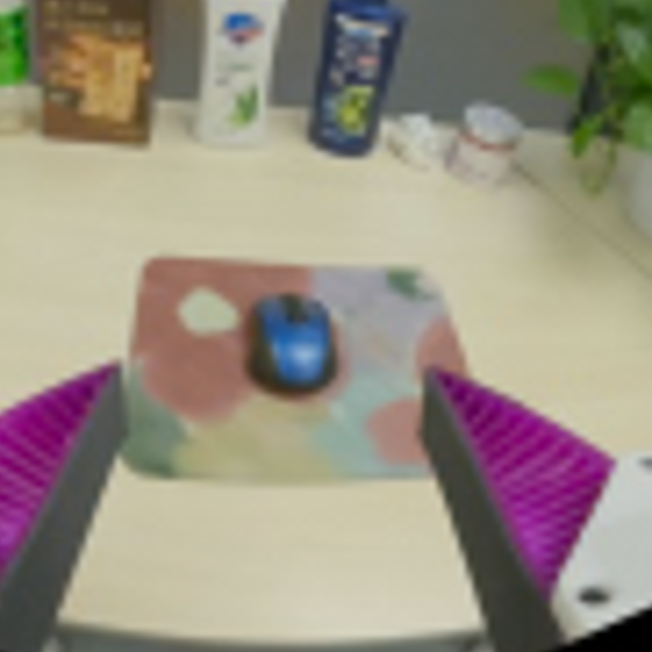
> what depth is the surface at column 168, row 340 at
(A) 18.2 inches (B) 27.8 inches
A
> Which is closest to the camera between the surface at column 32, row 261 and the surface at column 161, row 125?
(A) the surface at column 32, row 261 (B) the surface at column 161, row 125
A
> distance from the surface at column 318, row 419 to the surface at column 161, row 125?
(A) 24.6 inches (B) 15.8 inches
B
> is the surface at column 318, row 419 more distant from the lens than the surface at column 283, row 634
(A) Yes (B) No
A
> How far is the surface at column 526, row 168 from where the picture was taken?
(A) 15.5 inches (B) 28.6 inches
B
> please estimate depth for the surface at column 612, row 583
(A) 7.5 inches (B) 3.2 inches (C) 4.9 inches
B
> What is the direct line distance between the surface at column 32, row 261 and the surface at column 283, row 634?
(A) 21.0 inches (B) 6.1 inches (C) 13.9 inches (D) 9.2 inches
C
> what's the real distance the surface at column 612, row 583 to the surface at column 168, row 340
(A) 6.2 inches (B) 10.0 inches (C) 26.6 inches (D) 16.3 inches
D
